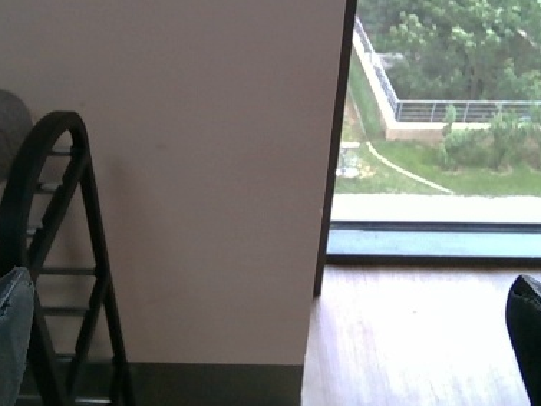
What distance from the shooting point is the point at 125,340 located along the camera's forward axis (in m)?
0.72

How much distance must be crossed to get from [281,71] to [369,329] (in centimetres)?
65.5

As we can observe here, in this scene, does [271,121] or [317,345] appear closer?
[271,121]

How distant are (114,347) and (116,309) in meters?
0.07

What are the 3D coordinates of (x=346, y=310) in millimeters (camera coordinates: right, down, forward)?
(139, 198, 1090)

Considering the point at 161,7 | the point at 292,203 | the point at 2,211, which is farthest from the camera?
the point at 292,203

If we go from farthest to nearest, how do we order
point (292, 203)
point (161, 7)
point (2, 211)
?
point (292, 203), point (161, 7), point (2, 211)

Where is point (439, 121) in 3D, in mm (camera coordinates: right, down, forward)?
(306, -150, 1055)

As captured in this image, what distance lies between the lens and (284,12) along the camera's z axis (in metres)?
0.49

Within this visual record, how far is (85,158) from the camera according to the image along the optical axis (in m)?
0.49

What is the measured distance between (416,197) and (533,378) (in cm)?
109.3

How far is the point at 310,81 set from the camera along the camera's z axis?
1.738 ft

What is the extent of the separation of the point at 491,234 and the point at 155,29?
96.0 centimetres

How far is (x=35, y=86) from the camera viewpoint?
0.49m

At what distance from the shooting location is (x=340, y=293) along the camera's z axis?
1124 mm

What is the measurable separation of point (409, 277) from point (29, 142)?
3.014 ft

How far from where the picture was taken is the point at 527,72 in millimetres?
1000

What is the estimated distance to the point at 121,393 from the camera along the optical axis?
77.5 cm

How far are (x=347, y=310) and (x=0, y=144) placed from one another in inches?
31.03

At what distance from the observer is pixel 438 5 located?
0.90 metres

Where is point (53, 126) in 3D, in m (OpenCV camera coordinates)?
(-0.165, -0.058, 0.422)

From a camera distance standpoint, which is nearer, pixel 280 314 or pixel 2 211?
pixel 2 211

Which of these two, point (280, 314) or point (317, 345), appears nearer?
point (280, 314)
